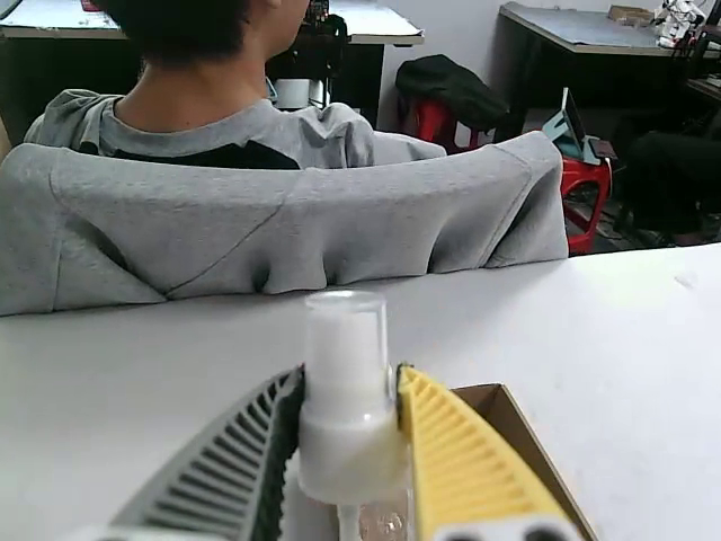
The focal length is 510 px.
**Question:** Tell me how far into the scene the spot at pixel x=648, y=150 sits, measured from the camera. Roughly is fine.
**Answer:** about 153 cm

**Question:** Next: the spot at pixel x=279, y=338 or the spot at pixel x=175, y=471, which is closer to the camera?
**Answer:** the spot at pixel x=175, y=471

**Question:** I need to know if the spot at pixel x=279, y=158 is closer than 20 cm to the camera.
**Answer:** no

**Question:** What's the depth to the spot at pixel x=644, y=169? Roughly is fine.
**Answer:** about 155 cm

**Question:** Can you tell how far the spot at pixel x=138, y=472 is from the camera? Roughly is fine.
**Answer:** about 37 cm

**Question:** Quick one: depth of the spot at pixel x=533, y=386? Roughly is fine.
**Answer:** about 47 cm

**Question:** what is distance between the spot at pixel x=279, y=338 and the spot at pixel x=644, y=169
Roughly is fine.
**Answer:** about 147 cm

